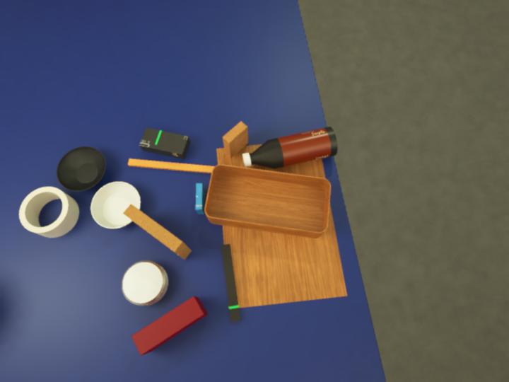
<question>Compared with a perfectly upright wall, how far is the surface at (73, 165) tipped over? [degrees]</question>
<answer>Roughly 52°</answer>
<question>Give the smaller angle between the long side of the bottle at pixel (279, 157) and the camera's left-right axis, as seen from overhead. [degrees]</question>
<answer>Roughly 14°</answer>
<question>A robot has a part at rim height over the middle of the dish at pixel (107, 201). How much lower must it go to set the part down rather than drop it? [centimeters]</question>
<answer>Roughly 3 cm</answer>
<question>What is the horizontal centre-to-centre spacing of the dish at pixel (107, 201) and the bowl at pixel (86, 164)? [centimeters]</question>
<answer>Roughly 12 cm</answer>
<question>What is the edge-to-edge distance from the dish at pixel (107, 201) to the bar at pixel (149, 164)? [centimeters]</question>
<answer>Roughly 5 cm</answer>
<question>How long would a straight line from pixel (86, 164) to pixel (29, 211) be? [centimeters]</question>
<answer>Roughly 15 cm</answer>
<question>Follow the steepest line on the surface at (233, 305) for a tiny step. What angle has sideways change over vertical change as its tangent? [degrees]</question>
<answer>Roughly 90°</answer>
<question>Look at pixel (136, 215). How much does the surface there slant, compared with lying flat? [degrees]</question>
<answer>Roughly 0°</answer>
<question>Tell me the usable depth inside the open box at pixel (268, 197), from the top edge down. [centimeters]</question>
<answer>Roughly 5 cm</answer>
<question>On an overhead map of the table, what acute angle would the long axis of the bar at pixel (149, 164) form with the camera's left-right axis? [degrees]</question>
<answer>Roughly 6°</answer>
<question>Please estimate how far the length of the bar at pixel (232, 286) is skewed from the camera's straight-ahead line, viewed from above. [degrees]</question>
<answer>Roughly 10°</answer>
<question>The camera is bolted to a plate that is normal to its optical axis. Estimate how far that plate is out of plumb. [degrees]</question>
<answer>Roughly 71°</answer>
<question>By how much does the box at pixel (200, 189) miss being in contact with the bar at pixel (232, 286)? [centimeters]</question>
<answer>Roughly 8 cm</answer>
